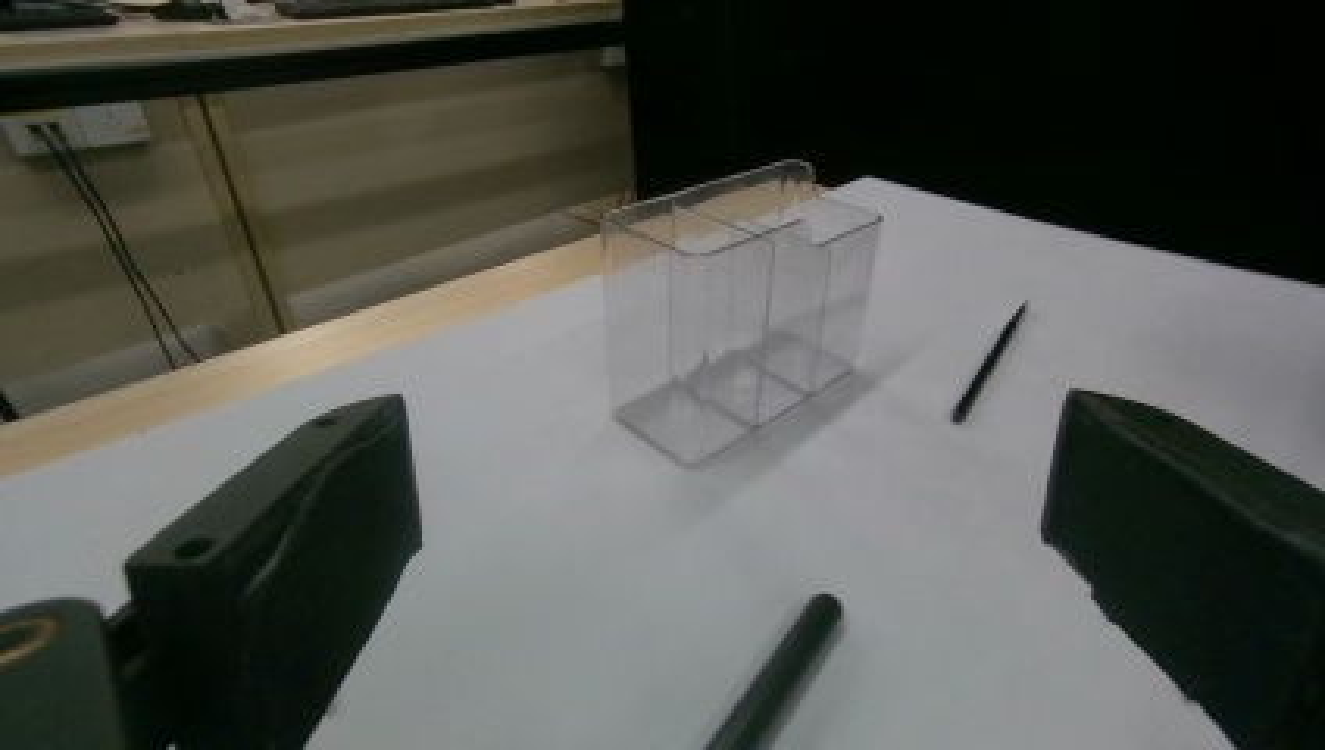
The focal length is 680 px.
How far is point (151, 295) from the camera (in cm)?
118.5
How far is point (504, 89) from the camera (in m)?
1.489
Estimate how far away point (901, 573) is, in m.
0.249
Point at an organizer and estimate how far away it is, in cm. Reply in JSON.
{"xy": [739, 257], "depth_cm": 25.7}
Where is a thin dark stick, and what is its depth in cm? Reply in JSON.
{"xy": [1010, 329], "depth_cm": 39.5}
